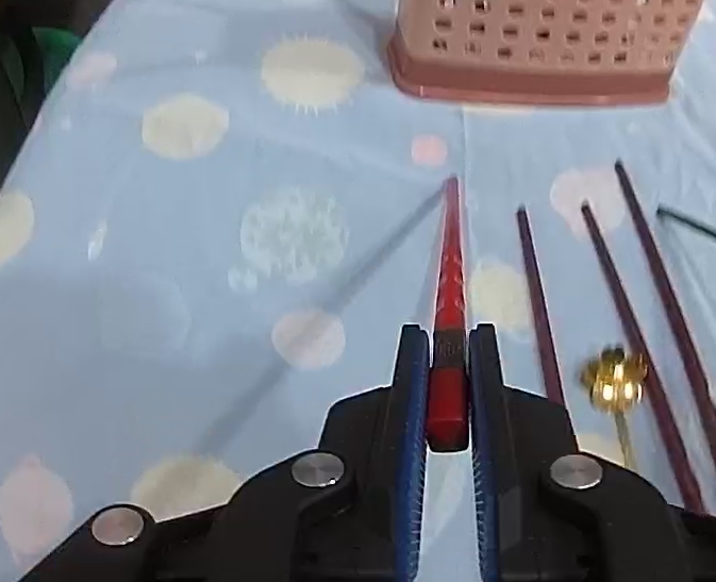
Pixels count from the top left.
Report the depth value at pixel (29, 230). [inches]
11.7
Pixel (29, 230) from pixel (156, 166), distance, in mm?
75
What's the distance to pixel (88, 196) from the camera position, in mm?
310
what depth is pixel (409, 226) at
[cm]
30.9
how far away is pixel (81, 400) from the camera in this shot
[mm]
250
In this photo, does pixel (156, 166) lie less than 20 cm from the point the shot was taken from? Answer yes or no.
No.
